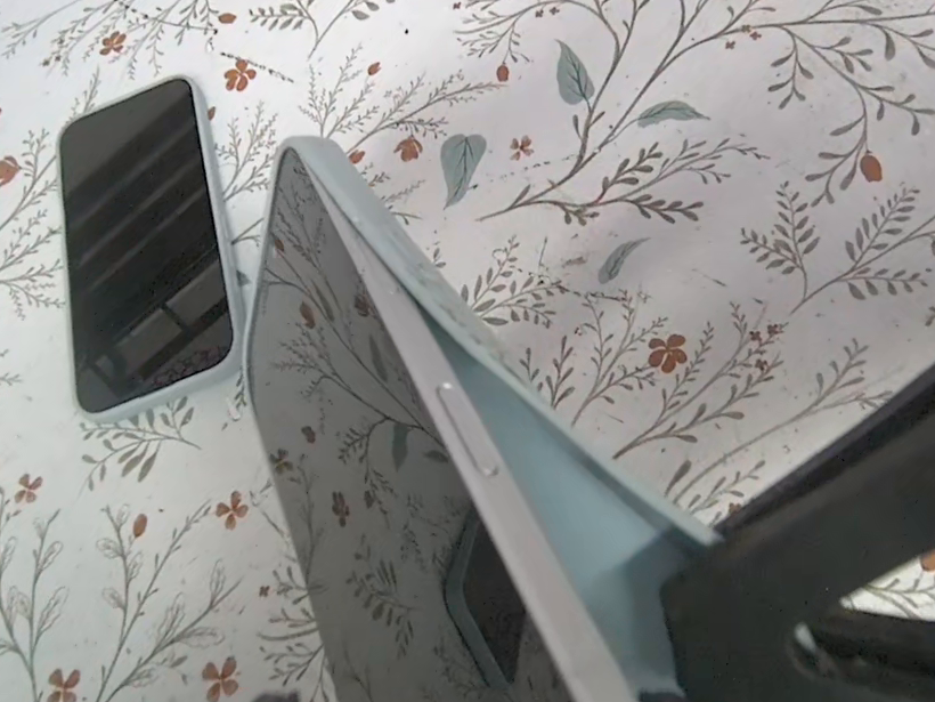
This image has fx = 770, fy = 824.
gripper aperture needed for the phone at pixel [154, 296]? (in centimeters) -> About 7.4 centimetres.
